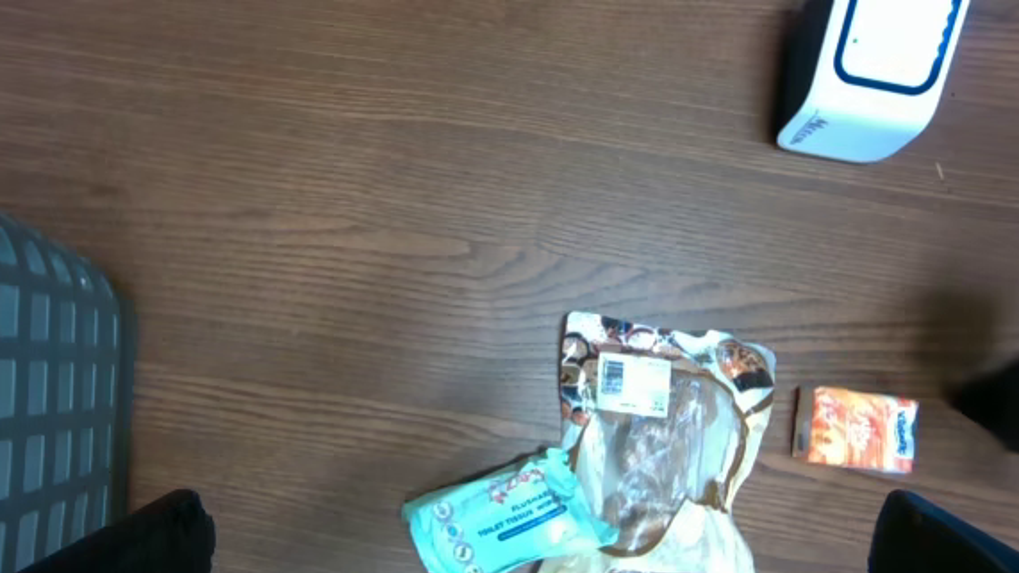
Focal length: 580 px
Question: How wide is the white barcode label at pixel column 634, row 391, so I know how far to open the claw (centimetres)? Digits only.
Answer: 4.7

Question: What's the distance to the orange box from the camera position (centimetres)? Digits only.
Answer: 40.2

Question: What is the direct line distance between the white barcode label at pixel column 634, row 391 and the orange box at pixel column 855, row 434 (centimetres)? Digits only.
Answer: 16.0

